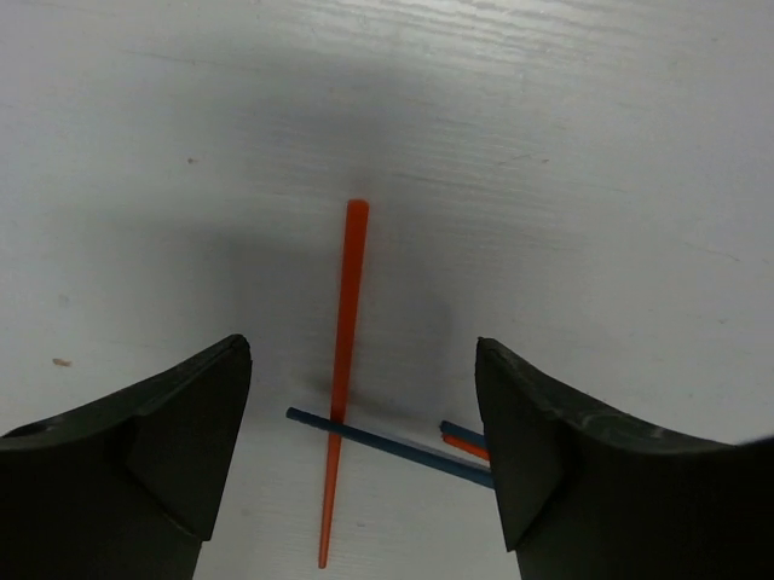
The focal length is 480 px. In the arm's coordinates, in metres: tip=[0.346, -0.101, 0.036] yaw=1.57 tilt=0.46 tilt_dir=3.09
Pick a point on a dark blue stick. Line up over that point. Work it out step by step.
Dark blue stick: at (393, 445)
Going straight down, the gripper lands at: (362, 311)
Gap right in the image ≈ 0.012 m
Gap up in the image ≈ -0.061 m
Image right, in the arm's axes = (cos(yaw), sin(yaw)) = (cos(1.57), sin(1.57)) = (0.001, 1.000)
Image up, in the arm's axes = (-sin(yaw), cos(yaw)) = (-1.000, 0.001)
Move = gap right × image right + gap up × image up = 0.012 × (0.001, 1.000) + (-0.061) × (-1.000, 0.001) = (0.061, 0.012) m
Target = tip + move = (0.346, -0.101) + (0.061, 0.012) = (0.407, -0.089) m
Length of the move = √(0.061² + 0.012²) = 0.062 m
Lined up to begin with (within 0.02 m)? 0.062 ≥ 0.02, so no
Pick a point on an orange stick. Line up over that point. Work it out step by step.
Orange stick: at (345, 352)
Going straight down, the gripper lands at: (362, 311)
Gap right in the image ≈ -0.007 m
Gap up in the image ≈ -0.017 m
Image right, in the arm's axes = (cos(yaw), sin(yaw)) = (cos(1.57), sin(1.57)) = (0.001, 1.000)
Image up, in the arm's axes = (-sin(yaw), cos(yaw)) = (-1.000, 0.001)
Move = gap right × image right + gap up × image up = -0.007 × (0.001, 1.000) + (-0.017) × (-1.000, 0.001) = (0.017, -0.007) m
Target = tip + move = (0.346, -0.101) + (0.017, -0.007) = (0.363, -0.108) m
Length of the move = √(0.017² + (-0.007)²) = 0.018 m
Lined up to begin with (within 0.02 m)? 0.018 < 0.02, so yes
